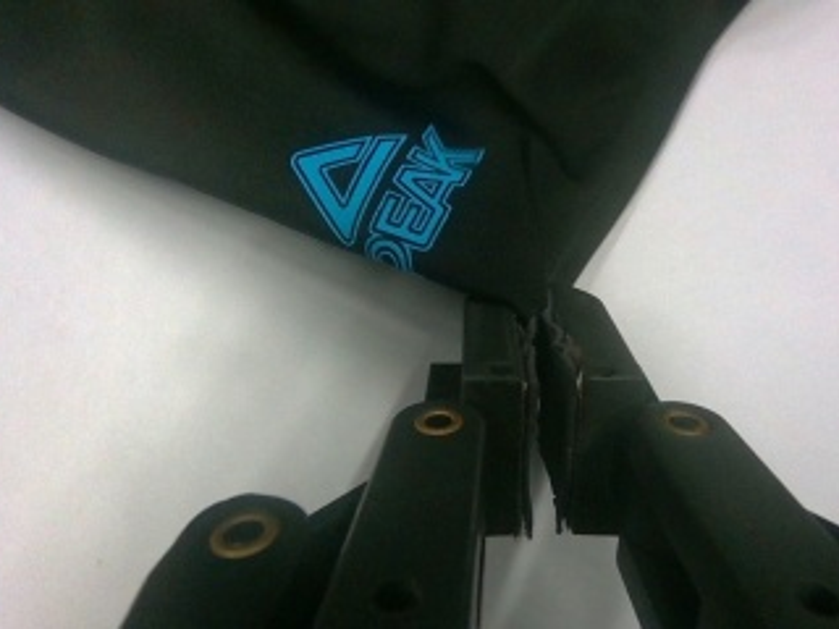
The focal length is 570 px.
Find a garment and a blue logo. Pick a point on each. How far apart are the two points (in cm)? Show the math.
Garment: at (439, 129), depth ≈ 11.2 cm
Blue logo: at (342, 169), depth ≈ 10.1 cm
Offset across the image ≈ 2.0 cm
Depth offset = 11.2 − 10.1 = 1.1 cm
Total distance = √(offset across the image² + depth offset²) = √(2.0² + 1.1²) = 2.3 cm
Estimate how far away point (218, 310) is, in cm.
12.3
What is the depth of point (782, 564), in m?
0.050
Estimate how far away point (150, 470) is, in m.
0.110
